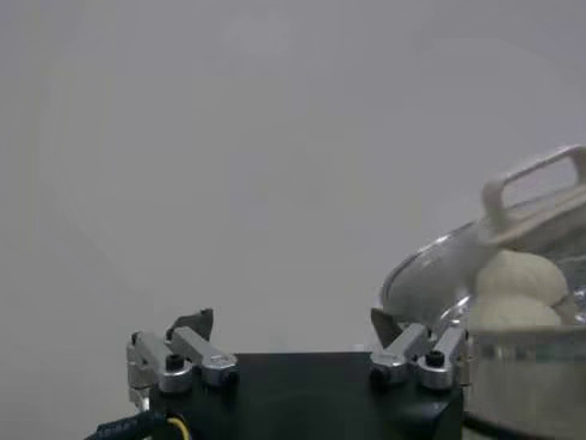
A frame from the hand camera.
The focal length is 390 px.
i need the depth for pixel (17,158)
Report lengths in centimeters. 56.1 centimeters
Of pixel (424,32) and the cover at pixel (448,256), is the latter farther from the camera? No
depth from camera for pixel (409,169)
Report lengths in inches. 25.4 inches
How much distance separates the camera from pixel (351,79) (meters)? 0.627 meters
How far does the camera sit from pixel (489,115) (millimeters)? 665 millimeters
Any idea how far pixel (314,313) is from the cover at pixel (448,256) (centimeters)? 27.1 centimeters
